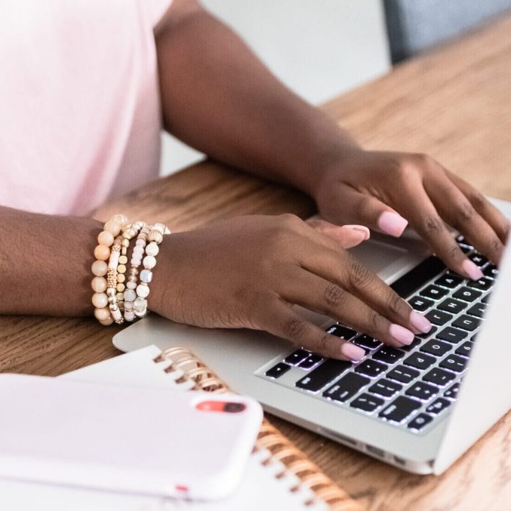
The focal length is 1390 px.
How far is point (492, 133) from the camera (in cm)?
117.2
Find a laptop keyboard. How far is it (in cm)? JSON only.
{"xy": [404, 368], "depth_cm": 80.6}
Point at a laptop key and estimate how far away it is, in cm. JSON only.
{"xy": [323, 375], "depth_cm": 81.0}
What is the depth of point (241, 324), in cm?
86.2
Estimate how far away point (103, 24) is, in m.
1.155
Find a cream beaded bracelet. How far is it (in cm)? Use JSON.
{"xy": [116, 269], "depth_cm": 89.0}
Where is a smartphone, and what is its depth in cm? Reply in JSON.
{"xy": [104, 437], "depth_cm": 71.4}
